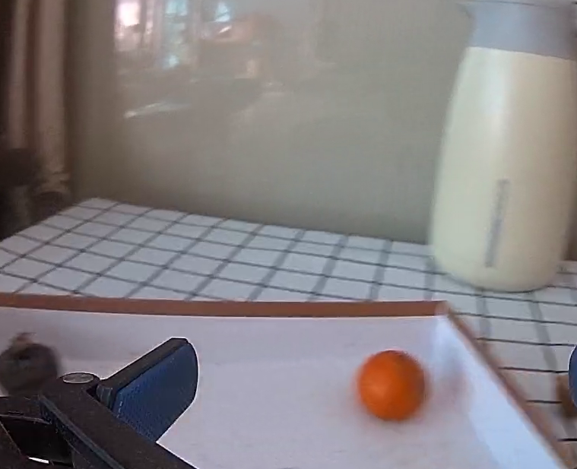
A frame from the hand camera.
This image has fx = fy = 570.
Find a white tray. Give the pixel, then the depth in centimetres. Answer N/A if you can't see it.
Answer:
(264,308), 36.0 centimeters
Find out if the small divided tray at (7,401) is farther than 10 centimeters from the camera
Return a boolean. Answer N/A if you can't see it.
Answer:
N/A
